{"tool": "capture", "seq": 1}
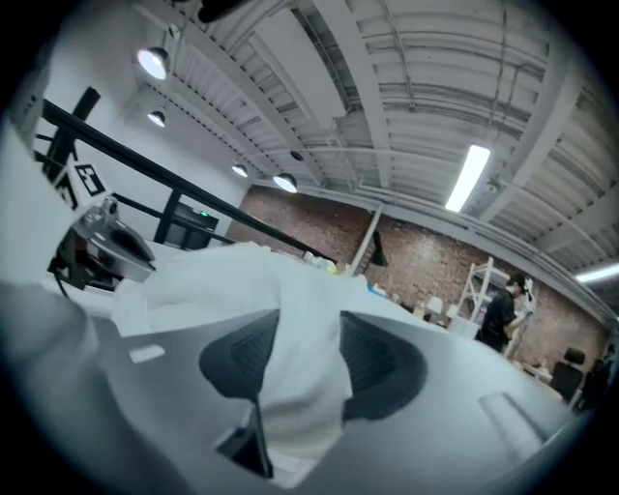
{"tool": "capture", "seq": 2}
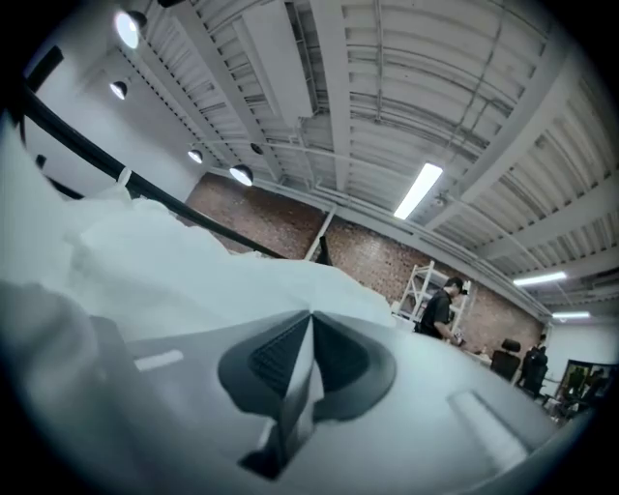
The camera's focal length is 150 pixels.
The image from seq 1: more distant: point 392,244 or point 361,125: point 392,244
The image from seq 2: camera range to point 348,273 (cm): 294
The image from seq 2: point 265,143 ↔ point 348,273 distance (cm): 315
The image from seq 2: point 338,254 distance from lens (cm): 308
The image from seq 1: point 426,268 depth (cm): 232
